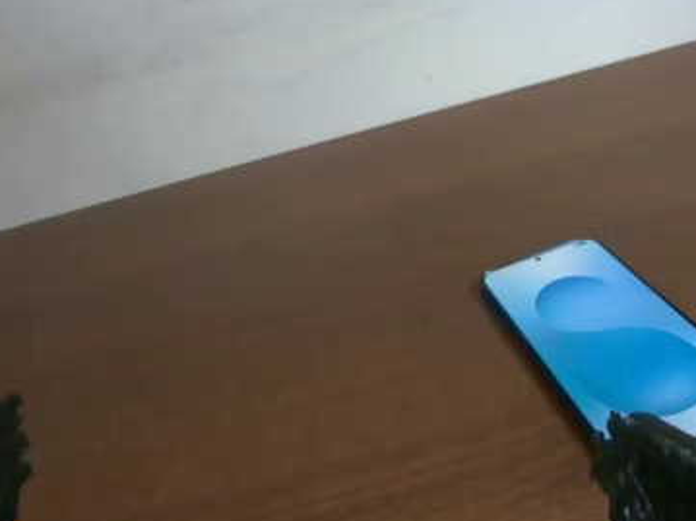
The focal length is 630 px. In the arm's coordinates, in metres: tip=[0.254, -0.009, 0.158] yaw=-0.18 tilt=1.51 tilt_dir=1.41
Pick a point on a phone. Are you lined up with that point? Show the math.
Phone: at (631, 361)
Where the gripper would land, going straight down: below the image
Error right in the image ≈ 0.106 m
Error up in the image ≈ 0.156 m
Image right, in the arm's axes = (cos(yaw), sin(yaw)) = (cos(-0.18), sin(-0.18)) = (0.984, -0.179)
Image up, in the arm's axes = (-sin(yaw), cos(yaw)) = (0.179, 0.984)
Move = error right × image right + error up × image up = 0.106 × (0.984, -0.179) + 0.156 × (0.179, 0.984) = (0.132, 0.135) m
Goal = tip + move = (0.254, -0.009) + (0.132, 0.135) = (0.386, 0.126) m
Distance to move = √(0.132² + 0.135²) = 0.189 m
Lined up (within 0.02 m)? 0.189 ≥ 0.02, so no
